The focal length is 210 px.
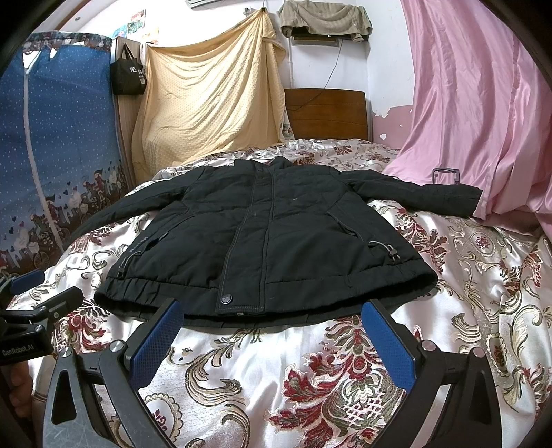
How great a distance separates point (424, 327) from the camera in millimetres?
162

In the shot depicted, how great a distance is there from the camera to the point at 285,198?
51.7cm

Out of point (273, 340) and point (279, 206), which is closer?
point (273, 340)

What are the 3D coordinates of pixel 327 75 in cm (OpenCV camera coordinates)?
(47.0, -141.0, 137.6)

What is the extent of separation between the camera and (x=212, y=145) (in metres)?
1.230

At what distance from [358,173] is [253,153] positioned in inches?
35.18

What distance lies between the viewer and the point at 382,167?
0.763 meters

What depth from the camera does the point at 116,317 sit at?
0.761 feet

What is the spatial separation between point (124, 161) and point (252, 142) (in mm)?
941

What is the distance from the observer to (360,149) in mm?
1100

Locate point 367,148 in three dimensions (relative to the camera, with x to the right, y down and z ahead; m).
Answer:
(0.584, -0.555, 1.126)

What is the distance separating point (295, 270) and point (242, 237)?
0.414 feet

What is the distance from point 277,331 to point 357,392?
11.4 cm

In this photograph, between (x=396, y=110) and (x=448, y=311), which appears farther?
(x=396, y=110)

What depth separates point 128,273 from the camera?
0.260m

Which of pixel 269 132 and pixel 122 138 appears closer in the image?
pixel 122 138

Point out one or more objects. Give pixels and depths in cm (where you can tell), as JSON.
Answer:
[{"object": "snap button", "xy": [226, 299], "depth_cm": 23.8}, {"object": "black bag", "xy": [128, 78]}, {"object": "beige sheet", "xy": [207, 97], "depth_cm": 123.2}]

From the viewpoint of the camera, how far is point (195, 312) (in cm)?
23.2
